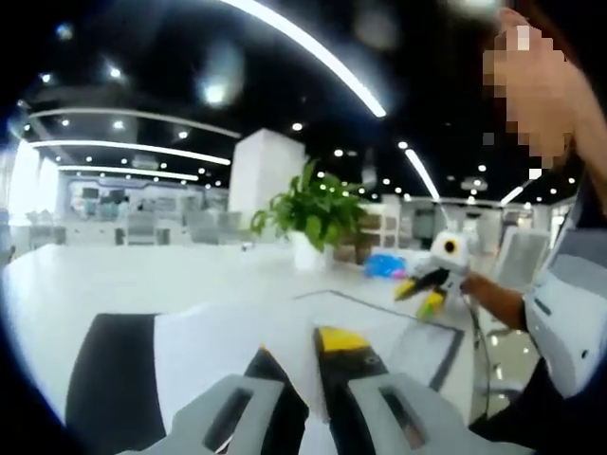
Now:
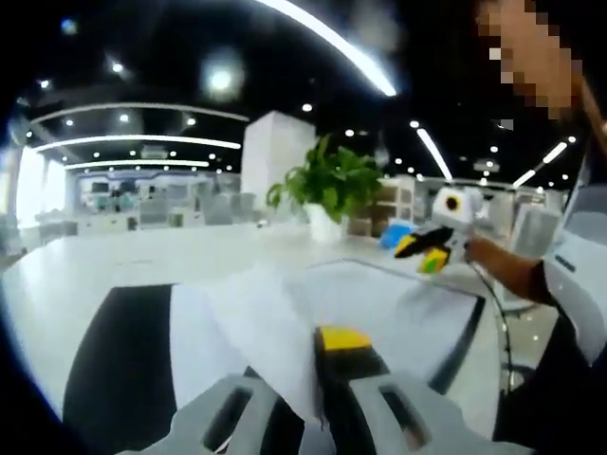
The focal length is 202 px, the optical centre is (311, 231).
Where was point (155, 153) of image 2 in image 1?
[146, 163]
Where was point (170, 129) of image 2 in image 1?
[162, 140]
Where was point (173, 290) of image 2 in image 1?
[156, 320]
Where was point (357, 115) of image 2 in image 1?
[346, 136]
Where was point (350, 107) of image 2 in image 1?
[340, 127]
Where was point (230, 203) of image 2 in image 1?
[217, 221]
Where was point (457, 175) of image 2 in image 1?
[444, 195]
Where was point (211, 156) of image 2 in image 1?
[201, 171]
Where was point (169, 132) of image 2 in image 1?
[161, 143]
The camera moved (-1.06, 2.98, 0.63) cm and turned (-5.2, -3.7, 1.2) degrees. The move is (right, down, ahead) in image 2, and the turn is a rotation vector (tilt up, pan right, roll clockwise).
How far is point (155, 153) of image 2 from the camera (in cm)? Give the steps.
Match in image 1: (146, 163)
Lens distortion: too large to triangulate
Depth ~ 375.8 cm
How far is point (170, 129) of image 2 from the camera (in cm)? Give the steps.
Match in image 1: (162, 140)
Lens distortion: too large to triangulate
Depth ~ 319.0 cm
